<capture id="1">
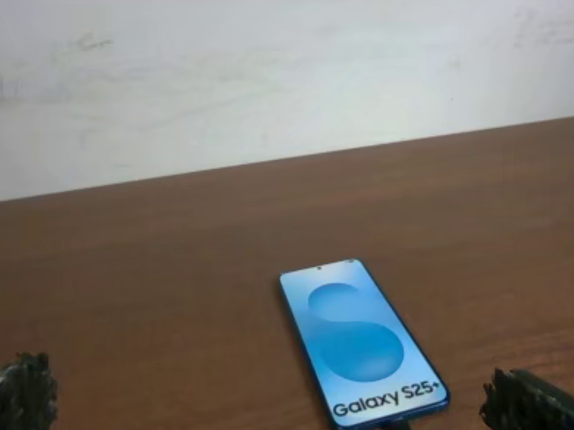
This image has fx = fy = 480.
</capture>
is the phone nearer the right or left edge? right
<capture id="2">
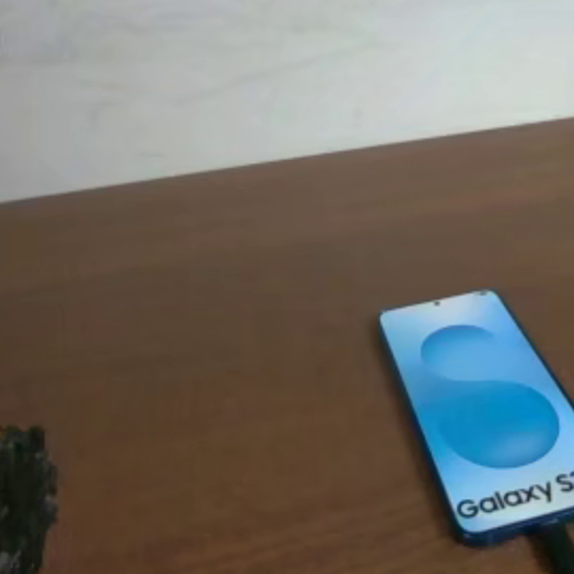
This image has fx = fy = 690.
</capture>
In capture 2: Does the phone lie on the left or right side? right
